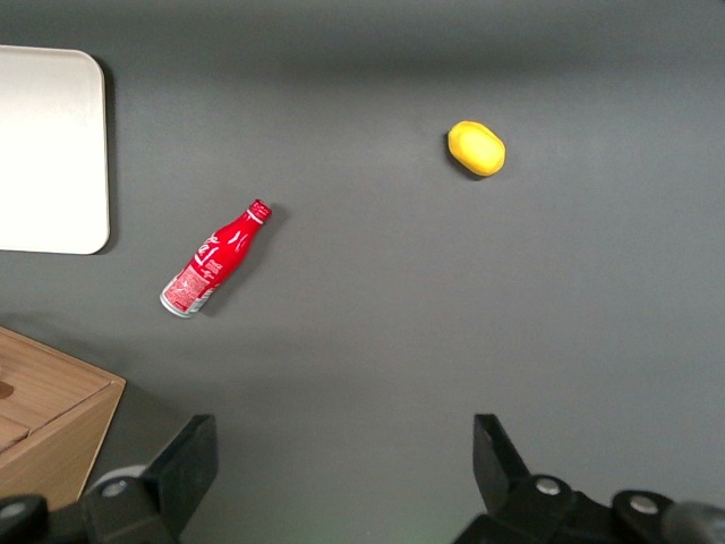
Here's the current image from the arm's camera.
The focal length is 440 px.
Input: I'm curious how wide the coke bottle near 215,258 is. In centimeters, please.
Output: 5.0 cm.
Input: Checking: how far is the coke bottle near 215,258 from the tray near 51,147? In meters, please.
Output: 0.277 m.
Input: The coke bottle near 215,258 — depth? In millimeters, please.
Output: 555 mm.
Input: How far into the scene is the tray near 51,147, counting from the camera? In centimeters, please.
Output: 58.0 cm.
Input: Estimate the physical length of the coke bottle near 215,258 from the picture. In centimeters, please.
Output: 18.9 cm.
